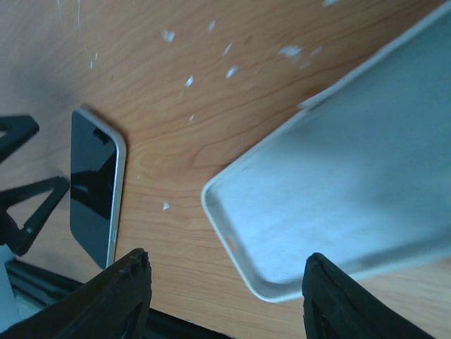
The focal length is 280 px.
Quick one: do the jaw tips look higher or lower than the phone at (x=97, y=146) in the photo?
Lower
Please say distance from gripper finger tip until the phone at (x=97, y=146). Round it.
About 17 centimetres
